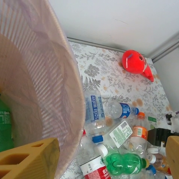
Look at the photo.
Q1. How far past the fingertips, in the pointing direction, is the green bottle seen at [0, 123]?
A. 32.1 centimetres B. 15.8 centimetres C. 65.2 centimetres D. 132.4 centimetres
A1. B.

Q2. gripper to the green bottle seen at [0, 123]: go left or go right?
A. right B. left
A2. B.

